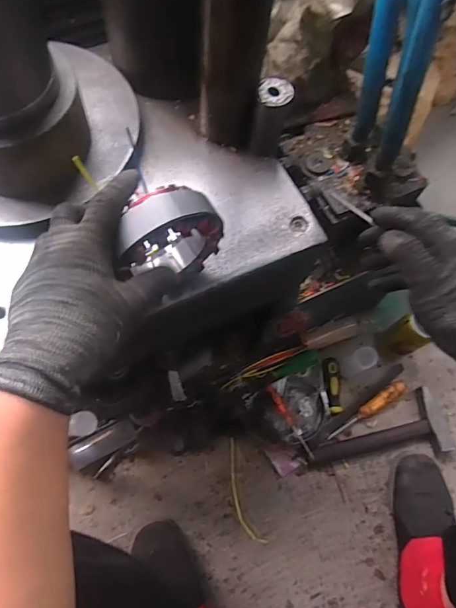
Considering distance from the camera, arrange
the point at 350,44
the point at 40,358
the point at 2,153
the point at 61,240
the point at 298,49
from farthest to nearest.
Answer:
the point at 350,44, the point at 298,49, the point at 2,153, the point at 61,240, the point at 40,358

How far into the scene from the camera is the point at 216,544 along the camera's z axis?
0.720 metres

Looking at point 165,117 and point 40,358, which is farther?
point 165,117

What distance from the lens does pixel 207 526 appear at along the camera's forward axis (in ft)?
2.400

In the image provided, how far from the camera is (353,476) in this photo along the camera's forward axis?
0.787 m

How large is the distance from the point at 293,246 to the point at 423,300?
0.142 meters

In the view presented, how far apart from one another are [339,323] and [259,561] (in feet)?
1.529

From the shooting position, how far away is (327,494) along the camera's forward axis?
768mm

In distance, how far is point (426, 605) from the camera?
24.87 inches

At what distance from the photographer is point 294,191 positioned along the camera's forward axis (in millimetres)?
489

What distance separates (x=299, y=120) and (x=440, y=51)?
599mm

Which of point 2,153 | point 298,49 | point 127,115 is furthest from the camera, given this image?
point 298,49

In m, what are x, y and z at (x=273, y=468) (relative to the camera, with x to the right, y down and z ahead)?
(0.083, 0.305, 0.776)

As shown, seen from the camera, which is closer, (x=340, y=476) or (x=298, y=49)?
(x=298, y=49)

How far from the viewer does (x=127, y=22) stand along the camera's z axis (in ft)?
1.509

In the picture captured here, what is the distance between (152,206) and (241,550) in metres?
0.644

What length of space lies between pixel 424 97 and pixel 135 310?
94.0 cm

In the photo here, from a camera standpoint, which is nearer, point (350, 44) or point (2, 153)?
point (2, 153)

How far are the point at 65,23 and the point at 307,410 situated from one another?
727 mm

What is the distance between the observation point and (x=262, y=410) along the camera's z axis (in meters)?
0.804

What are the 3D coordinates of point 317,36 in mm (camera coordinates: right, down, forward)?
(121, -368, 612)

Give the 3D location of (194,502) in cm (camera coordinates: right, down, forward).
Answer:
(-6.2, 35.9, 74.5)

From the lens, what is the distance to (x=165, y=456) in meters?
0.765
